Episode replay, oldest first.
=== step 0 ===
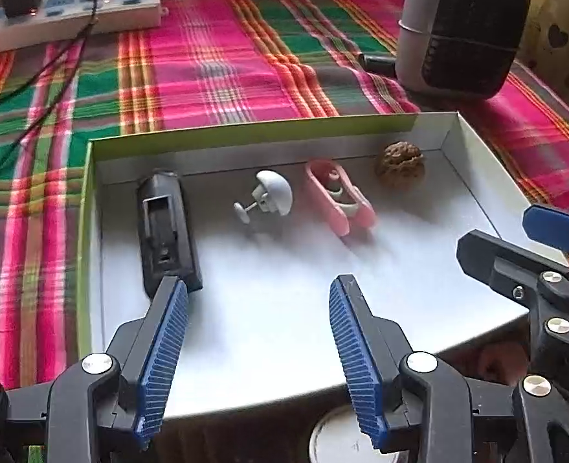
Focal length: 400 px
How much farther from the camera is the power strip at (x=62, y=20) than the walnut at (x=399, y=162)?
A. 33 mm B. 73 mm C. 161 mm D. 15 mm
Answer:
B. 73 mm
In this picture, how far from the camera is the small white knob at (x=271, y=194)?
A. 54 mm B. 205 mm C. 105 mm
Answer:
B. 205 mm
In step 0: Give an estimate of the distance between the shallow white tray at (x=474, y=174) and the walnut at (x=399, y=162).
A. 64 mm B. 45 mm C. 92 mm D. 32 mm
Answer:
A. 64 mm
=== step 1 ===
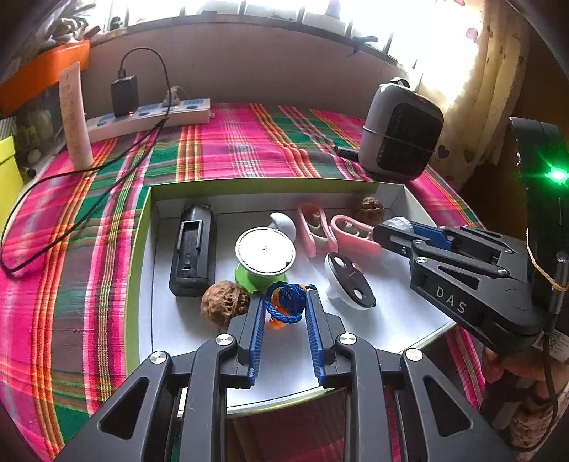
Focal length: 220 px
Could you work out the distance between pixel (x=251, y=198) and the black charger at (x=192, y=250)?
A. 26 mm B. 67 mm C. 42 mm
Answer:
B. 67 mm
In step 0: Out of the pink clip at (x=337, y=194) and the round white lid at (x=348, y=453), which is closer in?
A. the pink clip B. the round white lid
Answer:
B. the round white lid
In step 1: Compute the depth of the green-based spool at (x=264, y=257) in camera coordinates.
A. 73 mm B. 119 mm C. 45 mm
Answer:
B. 119 mm
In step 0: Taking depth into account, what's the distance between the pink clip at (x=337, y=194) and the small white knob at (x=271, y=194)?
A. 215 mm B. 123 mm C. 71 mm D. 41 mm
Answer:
D. 41 mm
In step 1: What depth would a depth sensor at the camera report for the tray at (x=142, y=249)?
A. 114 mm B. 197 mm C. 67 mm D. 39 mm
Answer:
A. 114 mm
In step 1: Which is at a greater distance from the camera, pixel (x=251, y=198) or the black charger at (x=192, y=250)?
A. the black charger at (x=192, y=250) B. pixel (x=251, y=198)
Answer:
B. pixel (x=251, y=198)
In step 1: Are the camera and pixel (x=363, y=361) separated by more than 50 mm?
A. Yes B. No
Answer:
A. Yes
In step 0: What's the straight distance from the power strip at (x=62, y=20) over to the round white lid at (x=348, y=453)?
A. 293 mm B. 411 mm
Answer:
B. 411 mm
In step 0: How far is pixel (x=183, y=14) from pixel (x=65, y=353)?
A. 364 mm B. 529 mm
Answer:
A. 364 mm
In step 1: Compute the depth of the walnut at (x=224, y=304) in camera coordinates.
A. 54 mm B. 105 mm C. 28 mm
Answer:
B. 105 mm
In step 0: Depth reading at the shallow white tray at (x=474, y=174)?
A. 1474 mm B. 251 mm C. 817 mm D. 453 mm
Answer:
B. 251 mm
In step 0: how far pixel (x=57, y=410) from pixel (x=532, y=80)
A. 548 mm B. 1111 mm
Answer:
A. 548 mm
